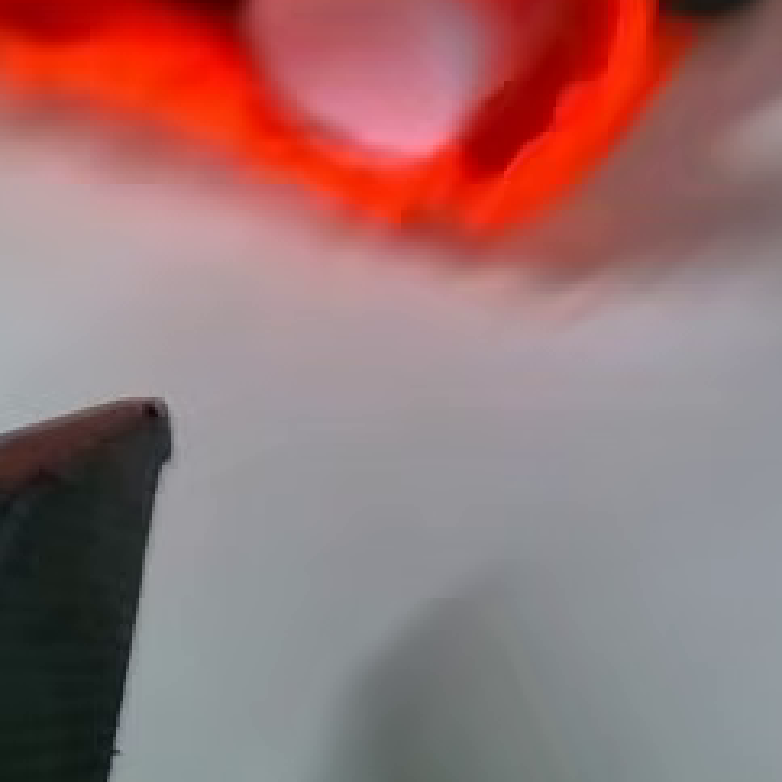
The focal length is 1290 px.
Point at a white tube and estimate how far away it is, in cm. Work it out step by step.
Location: (386, 50)
Edge pixels: (247, 14), (486, 93)
Span in the image = √((486 - 247)² + (93 - 14)²) = 252 px
True span ≈ 3.1 cm
Distance from the camera = focal length × true span / span in the image = 1290 × 3.1 / 252 = 15.9 cm
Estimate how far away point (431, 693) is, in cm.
12.8
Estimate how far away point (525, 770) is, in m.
0.125
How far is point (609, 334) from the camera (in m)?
0.158
